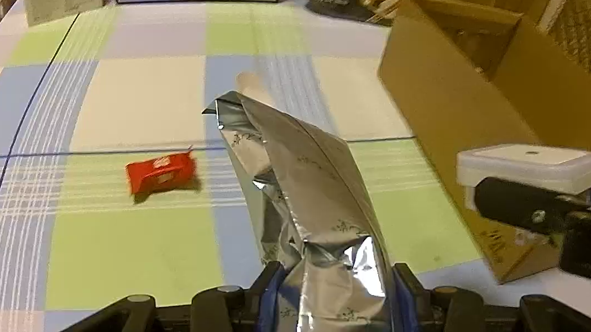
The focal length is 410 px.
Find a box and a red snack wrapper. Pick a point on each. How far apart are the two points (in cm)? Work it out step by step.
Box: pixel (471, 75), depth ≈ 36.7 cm
Red snack wrapper: pixel (173, 170), depth ≈ 34.1 cm
Gap across the image ≈ 28.3 cm
Depth gap = 36.7 − 34.1 = 2.6 cm
Total distance = √(gap across the image² + depth gap²) = √(28.3² + 2.6²) = 28.4 cm
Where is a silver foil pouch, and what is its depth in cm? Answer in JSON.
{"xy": [314, 222], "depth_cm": 11.9}
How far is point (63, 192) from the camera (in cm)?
31.6
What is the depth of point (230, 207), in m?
0.355
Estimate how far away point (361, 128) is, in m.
0.477
